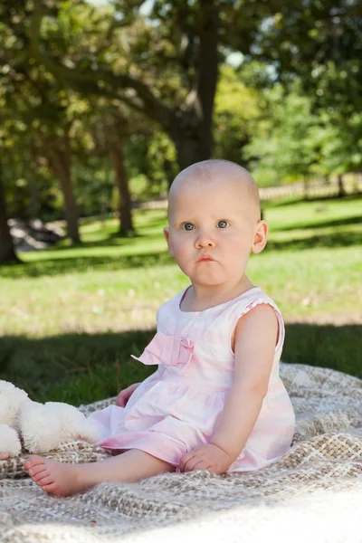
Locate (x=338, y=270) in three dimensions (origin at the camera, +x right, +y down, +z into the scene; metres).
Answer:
(2.02, -0.02, 9.98)

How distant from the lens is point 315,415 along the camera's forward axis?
3178 millimetres

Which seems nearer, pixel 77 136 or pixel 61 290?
pixel 61 290

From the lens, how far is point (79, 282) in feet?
35.2

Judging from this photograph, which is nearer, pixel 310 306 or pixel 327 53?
pixel 310 306

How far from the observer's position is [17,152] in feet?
90.2

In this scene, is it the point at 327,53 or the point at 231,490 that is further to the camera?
the point at 327,53

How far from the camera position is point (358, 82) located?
17047mm

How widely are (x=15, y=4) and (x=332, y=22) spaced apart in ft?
19.6

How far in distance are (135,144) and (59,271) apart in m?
27.2

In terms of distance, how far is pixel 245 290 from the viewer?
280 cm

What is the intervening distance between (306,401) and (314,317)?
11.1 feet

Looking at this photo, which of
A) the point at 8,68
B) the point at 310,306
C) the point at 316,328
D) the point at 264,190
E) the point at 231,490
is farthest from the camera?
the point at 264,190

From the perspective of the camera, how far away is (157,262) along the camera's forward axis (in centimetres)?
1334

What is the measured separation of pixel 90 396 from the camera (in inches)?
155

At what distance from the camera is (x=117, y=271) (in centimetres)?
1240

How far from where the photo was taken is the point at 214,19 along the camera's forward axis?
14609 millimetres

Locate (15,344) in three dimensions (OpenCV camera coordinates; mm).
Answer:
(-1294, 571, 6066)

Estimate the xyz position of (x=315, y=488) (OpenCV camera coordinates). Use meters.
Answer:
(0.38, 0.62, 2.21)

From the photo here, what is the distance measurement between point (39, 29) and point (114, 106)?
11.4 m

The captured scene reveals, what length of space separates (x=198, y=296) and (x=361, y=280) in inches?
250

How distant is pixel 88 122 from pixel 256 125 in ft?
90.7

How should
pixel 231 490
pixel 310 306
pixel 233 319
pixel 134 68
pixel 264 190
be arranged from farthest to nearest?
1. pixel 264 190
2. pixel 134 68
3. pixel 310 306
4. pixel 233 319
5. pixel 231 490
